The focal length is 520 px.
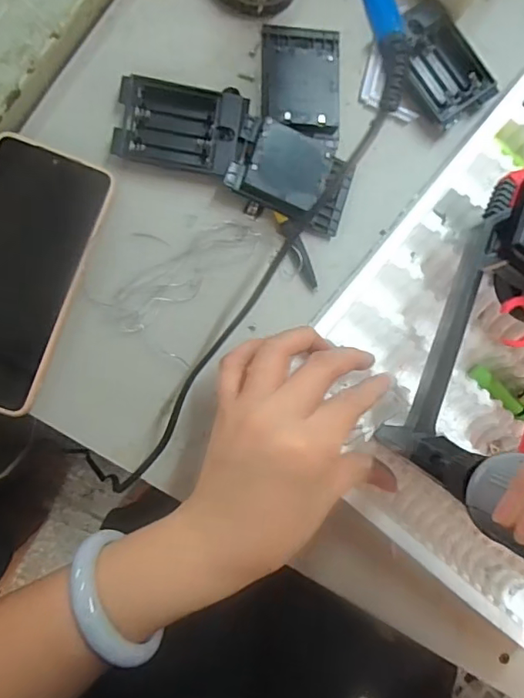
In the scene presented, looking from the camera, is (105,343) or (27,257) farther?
(27,257)

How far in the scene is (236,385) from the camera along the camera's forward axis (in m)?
0.286

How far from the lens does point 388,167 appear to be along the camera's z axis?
0.369m

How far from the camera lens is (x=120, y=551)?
0.281 meters

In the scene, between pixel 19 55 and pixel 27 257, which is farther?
pixel 27 257

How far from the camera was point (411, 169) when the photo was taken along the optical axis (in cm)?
37.2

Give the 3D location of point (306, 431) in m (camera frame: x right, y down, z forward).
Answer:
(0.021, 0.040, 0.254)

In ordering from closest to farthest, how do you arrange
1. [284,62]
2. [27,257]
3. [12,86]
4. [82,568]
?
[82,568], [12,86], [284,62], [27,257]

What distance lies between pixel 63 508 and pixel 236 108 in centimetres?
90.5

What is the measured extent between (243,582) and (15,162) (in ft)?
1.020

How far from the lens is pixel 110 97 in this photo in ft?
1.099

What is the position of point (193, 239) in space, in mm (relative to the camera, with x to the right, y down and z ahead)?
(-46, -72, 348)

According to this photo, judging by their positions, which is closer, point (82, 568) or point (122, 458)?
point (82, 568)

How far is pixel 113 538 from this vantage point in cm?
29.0

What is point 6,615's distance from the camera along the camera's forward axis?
0.273 meters

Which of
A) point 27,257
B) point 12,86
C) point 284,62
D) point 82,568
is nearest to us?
point 82,568

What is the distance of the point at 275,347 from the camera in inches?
10.77

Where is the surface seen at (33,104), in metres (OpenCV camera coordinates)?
(-0.144, -0.154, 0.330)

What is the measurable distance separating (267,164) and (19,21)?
172 millimetres

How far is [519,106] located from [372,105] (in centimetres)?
9.7

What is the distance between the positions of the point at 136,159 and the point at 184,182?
1.30 inches

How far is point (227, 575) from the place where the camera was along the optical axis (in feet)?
0.844

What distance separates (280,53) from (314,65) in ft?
0.078
